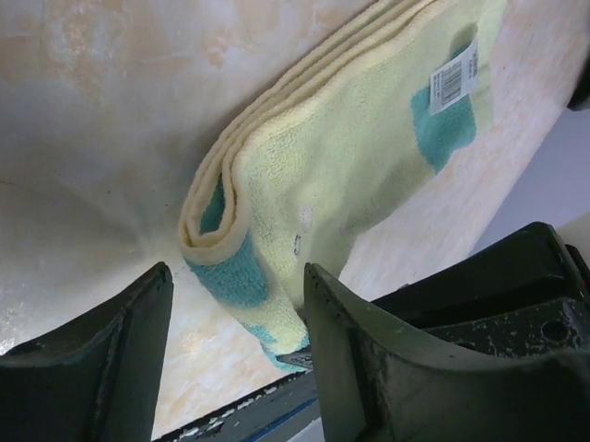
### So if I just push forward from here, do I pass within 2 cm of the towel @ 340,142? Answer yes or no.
no

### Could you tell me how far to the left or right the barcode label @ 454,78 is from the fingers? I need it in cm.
About 12.2 cm right.

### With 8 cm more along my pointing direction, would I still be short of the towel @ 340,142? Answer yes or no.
no

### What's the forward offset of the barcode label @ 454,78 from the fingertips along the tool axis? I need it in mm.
Still 123 mm.

